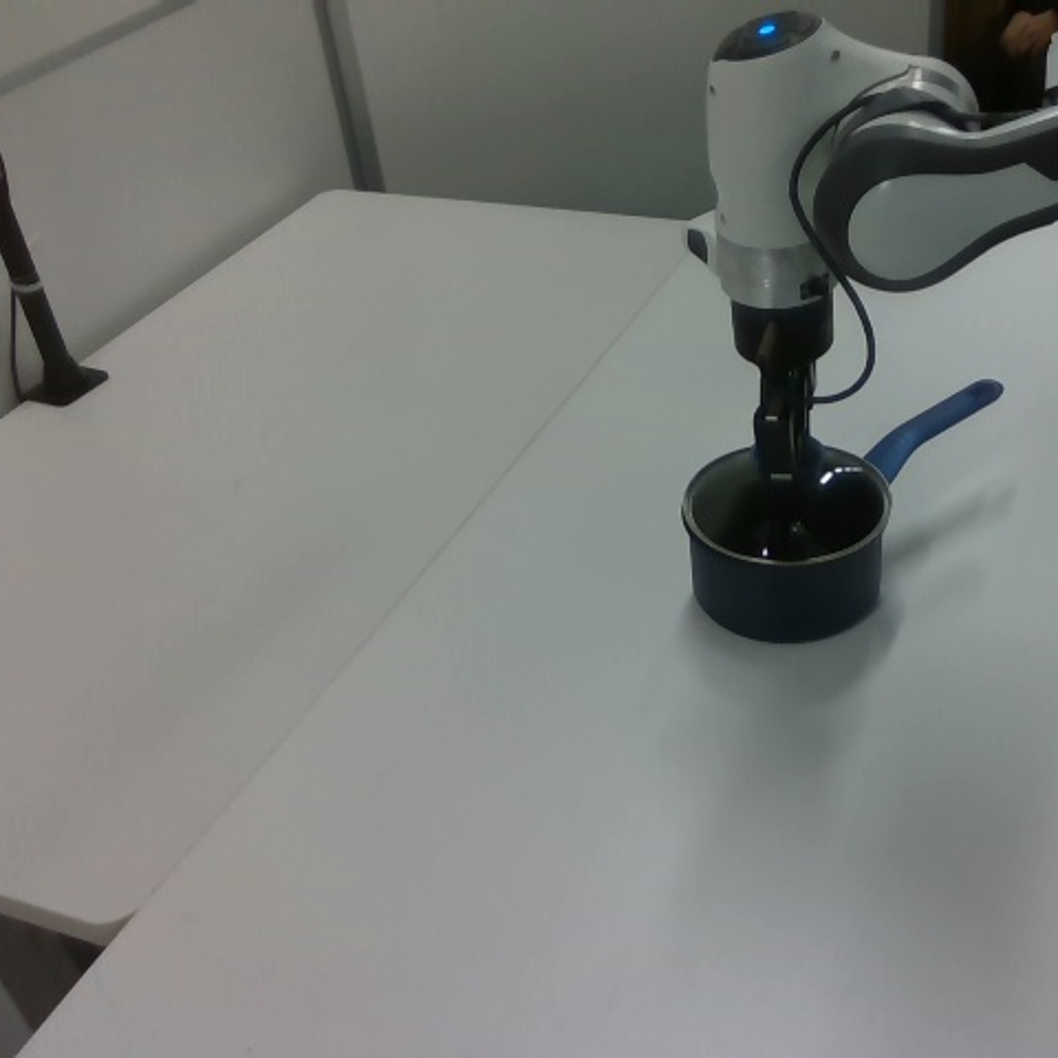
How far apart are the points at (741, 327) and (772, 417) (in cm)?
6.8
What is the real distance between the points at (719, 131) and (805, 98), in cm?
6.0
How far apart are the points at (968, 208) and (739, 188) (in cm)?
16.8
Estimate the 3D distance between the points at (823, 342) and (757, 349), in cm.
4.8
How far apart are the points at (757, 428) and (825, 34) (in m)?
0.27
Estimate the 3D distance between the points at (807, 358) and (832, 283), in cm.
5.9
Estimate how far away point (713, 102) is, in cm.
85.9
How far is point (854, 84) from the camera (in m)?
0.85
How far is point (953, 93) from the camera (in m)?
0.84
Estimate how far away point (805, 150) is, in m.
0.86
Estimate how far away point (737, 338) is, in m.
0.98
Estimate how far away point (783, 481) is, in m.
1.03
